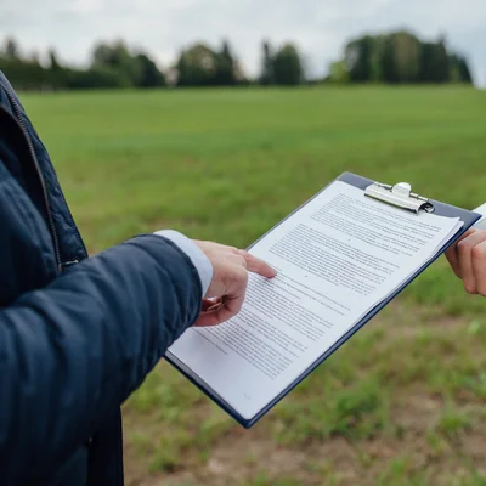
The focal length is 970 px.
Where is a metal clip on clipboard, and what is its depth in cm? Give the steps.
Location: (399, 197)
Edges: (367, 187), (433, 207)
Apparent size = √((433 - 367)² + (207 - 187)²) = 69 px
Physical size ≈ 7.8 cm
Distance = focal length · physical size / apparent size = 970 · 7.8 / 69 = 109.7 cm
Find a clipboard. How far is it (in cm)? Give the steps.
Location: (372, 192)
Edges: (219, 406), (428, 199)
Apparent size = √((428 - 219)² + (406 - 199)²) = 294 px
Physical size ≈ 33.4 cm
Distance = focal length · physical size / apparent size = 970 · 33.4 / 294 = 110.2 cm
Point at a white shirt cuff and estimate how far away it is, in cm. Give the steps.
Location: (192, 256)
Edges: (170, 230), (210, 284)
Apparent size = √((210 - 170)² + (284 - 230)²) = 67 px
Physical size ≈ 6.3 cm
Distance = focal length · physical size / apparent size = 970 · 6.3 / 67 = 91.2 cm
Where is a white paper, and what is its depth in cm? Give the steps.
Location: (311, 293)
Edges: (207, 383), (403, 210)
Apparent size = √((403 - 207)² + (383 - 210)²) = 261 px
Physical size ≈ 28.0 cm
Distance = focal length · physical size / apparent size = 970 · 28.0 / 261 = 104.1 cm
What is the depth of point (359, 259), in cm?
105.2
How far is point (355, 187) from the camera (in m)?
1.155
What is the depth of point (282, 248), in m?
1.109
